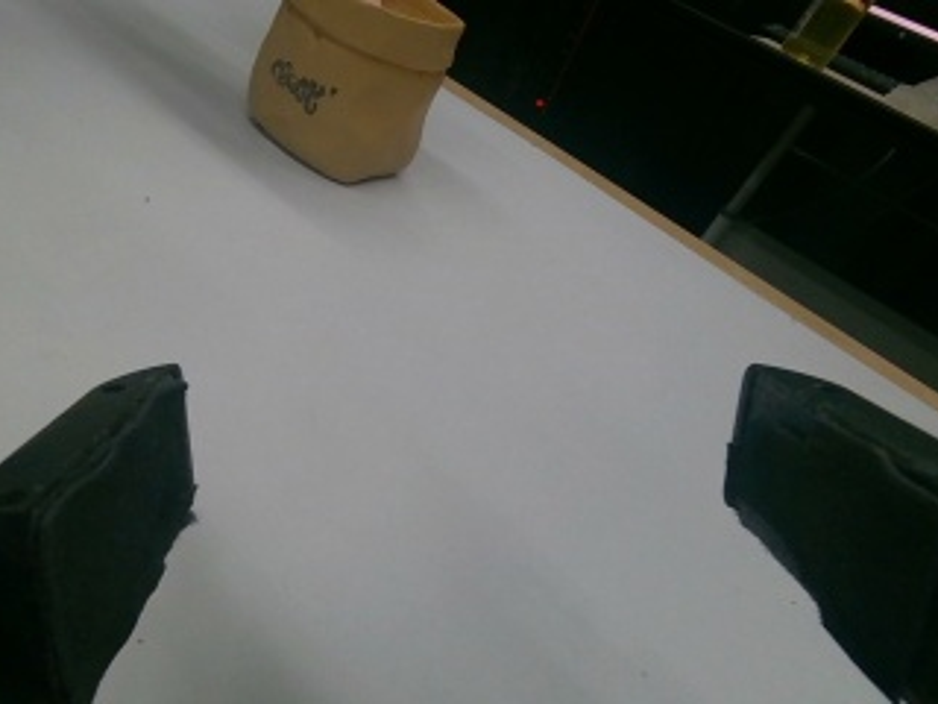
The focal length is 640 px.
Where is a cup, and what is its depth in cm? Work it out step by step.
Pixel: (353, 89)
Edge pixels: (261, 43), (427, 107)
Apparent span = sqrt((427 - 261)^2 + (107 - 43)^2) = 178 px
Physical span: about 8.0 cm
Depth = focal length * physical span / apparent span = 640 * 8.0 / 178 = 28.8 cm
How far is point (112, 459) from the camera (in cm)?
7.0
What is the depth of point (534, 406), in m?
0.22
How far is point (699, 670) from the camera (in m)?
0.16
